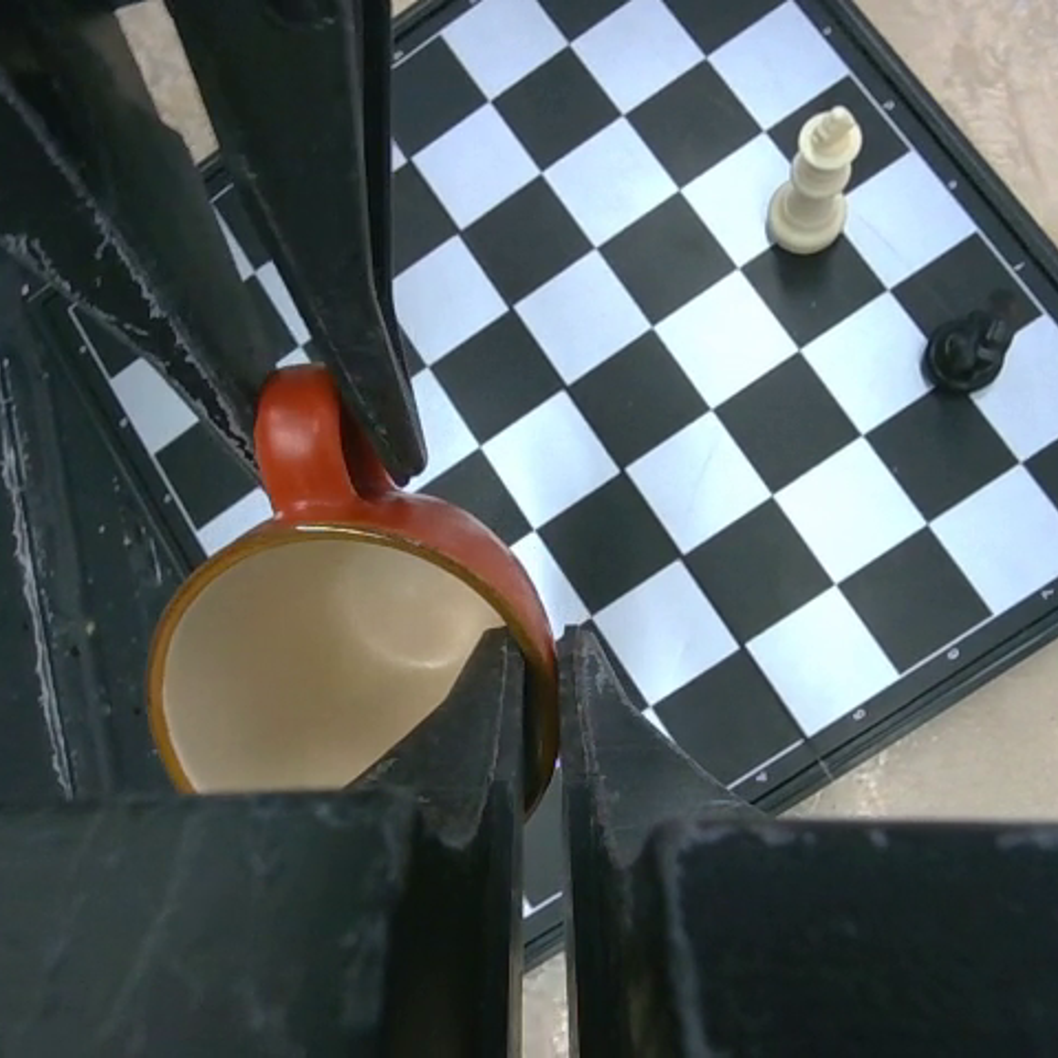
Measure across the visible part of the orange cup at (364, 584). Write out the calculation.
Real size ≈ 5.3 cm
Opposite edges: (192, 576), (534, 592)
Size in pixels = sqrt((534 - 192)^2 + (592 - 576)^2) = 342 px
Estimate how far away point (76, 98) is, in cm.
10.2
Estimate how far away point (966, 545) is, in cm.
27.8
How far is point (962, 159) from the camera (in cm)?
28.9
